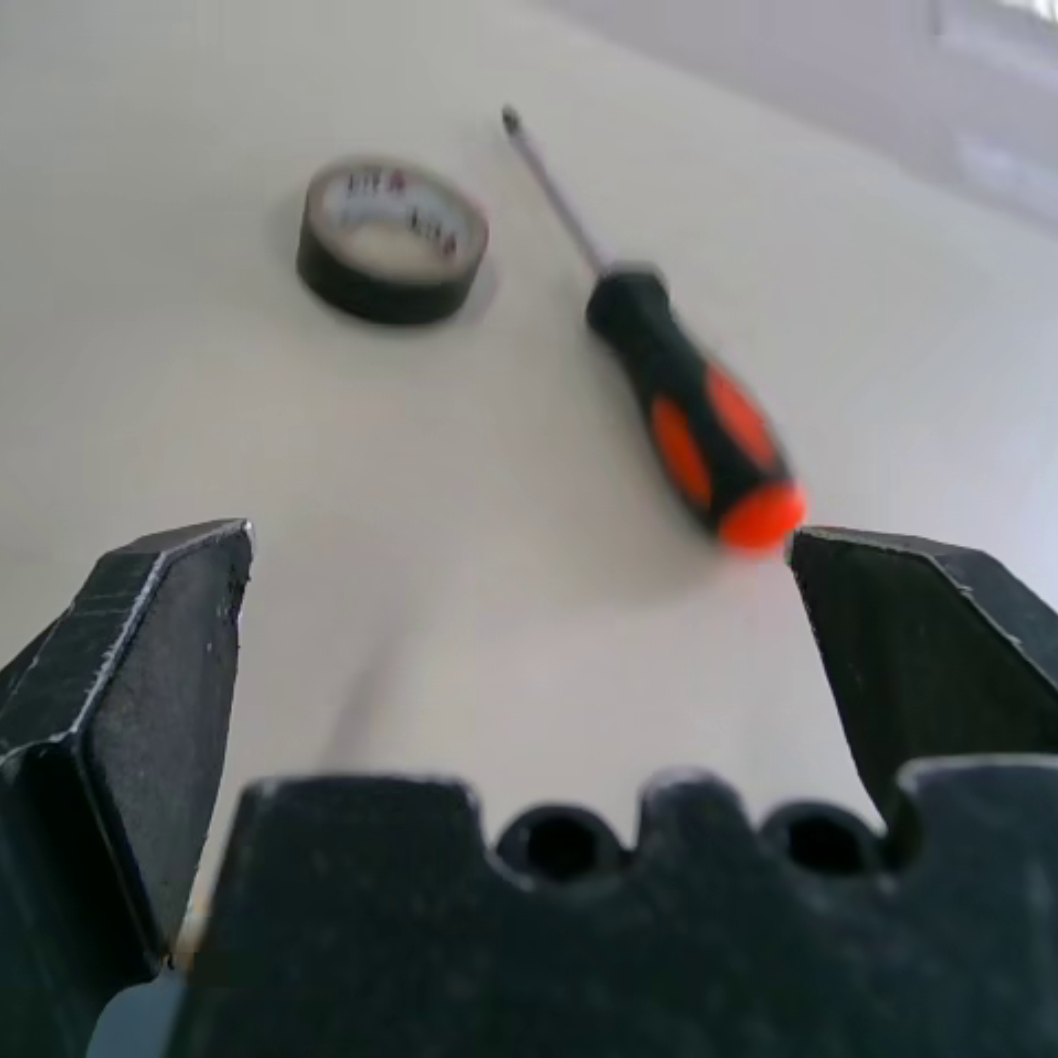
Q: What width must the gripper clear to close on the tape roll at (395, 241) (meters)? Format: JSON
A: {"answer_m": 0.05}
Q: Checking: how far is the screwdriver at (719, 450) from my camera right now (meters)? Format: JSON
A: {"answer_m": 0.21}
